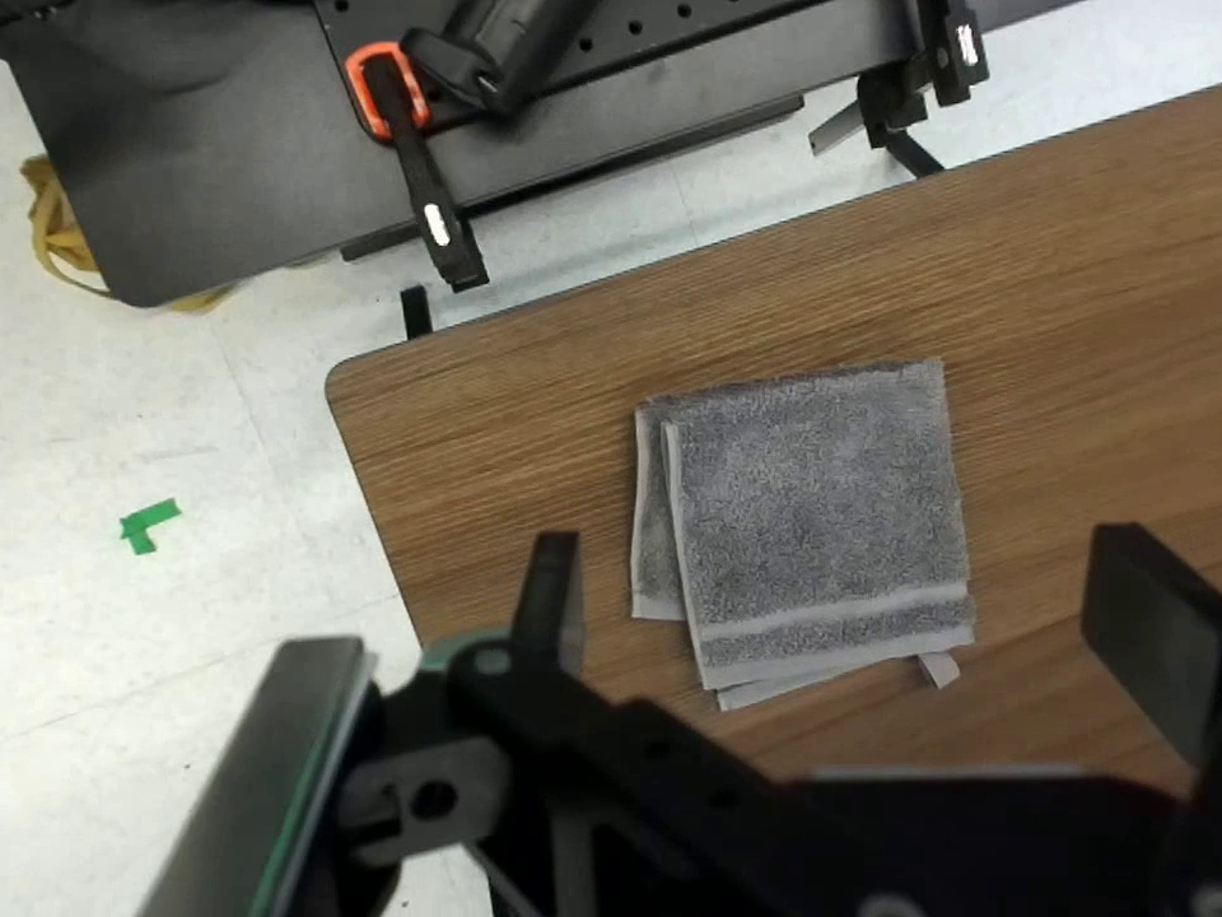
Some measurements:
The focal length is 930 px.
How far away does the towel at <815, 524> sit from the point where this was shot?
approximately 56.4 cm
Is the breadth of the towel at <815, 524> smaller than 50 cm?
yes
